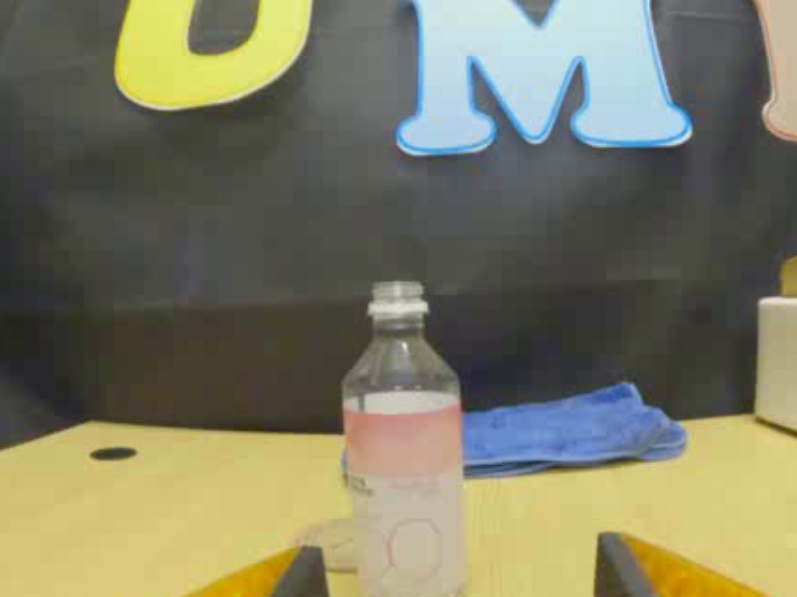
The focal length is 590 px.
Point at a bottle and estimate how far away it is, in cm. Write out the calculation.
Location: (405, 454)
Endpoints: (346, 452), (462, 447)
Size in the image = √((462 − 346)² + (452 − 447)²) = 116 px
Actual size ≈ 6.0 cm
Depth = focal length × actual size ÷ size in the image = 590 × 6.0 ÷ 116 = 30.5 cm
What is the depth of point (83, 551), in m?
0.360
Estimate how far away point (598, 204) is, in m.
0.727
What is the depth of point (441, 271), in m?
0.729
